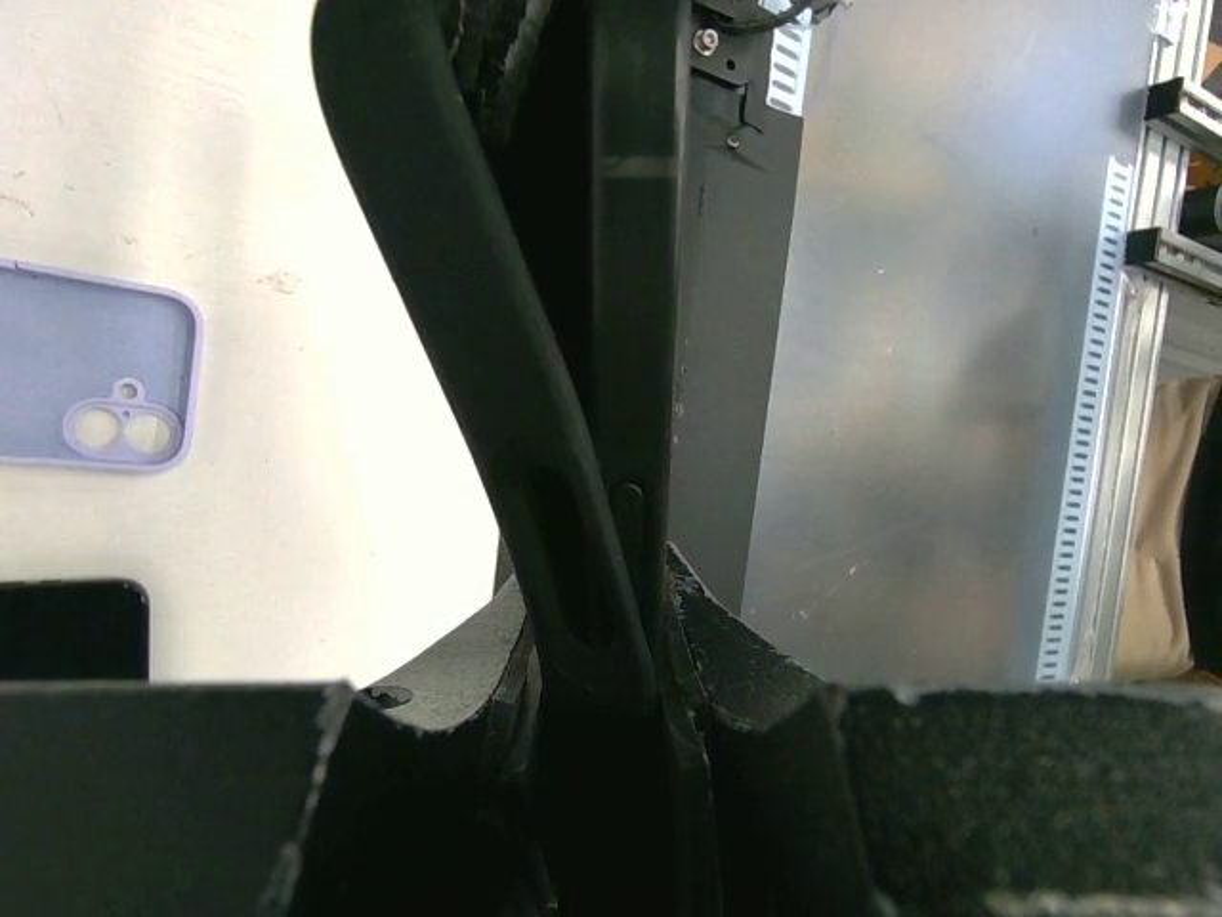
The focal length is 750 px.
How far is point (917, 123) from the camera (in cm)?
51.5
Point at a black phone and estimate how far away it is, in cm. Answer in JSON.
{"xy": [65, 629], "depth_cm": 29.4}
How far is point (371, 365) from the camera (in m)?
0.351
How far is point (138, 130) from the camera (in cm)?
30.0
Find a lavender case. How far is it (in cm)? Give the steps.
Pixel: (100, 354)
Opposite edges: (87, 466), (102, 280)
Span in the image = √((102 - 87)² + (466 - 280)²) = 187 px
Real span ≈ 7.5 cm
Distance = focal length · real span / span in the image = 750 · 7.5 / 187 = 30.1 cm
